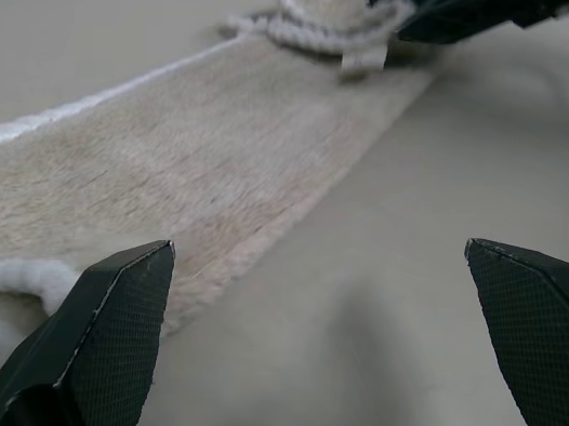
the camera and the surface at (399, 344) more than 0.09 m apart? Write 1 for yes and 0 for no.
1
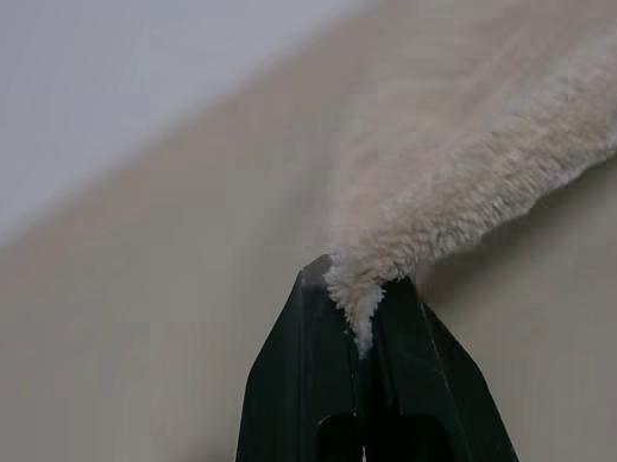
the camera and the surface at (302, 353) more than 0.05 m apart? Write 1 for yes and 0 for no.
1
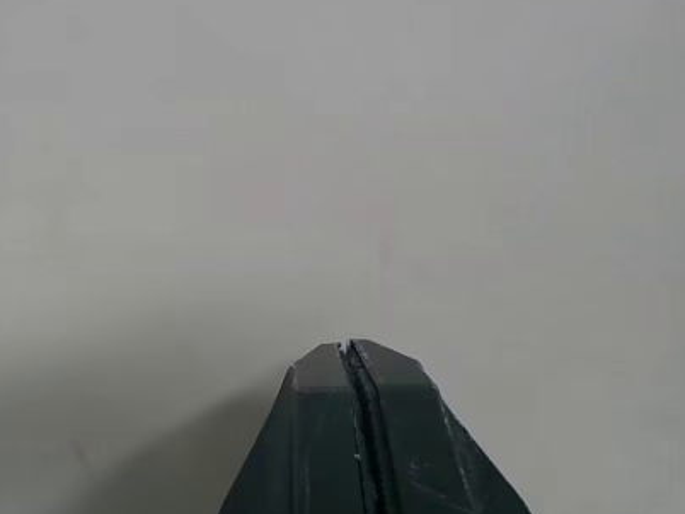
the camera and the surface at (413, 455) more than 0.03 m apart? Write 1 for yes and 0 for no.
1
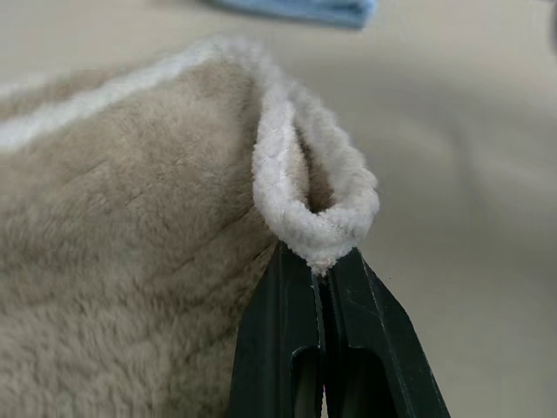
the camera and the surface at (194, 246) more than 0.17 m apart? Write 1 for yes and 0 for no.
0
